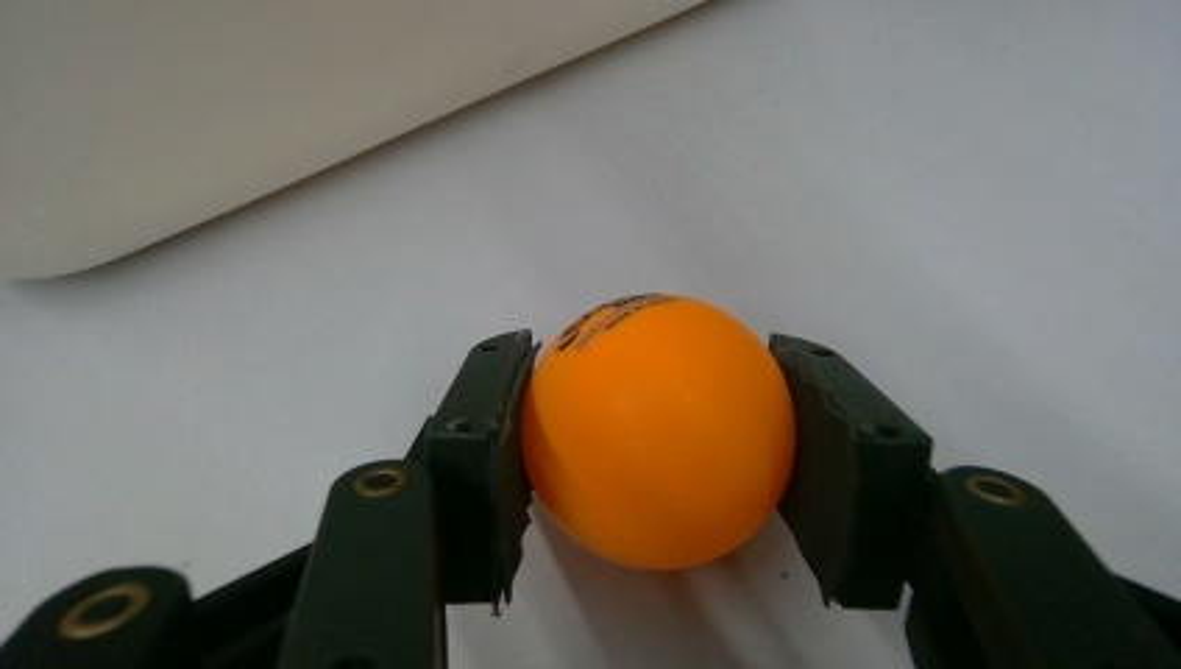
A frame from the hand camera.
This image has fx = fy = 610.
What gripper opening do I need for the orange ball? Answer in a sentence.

The true width of the orange ball is 3 cm.

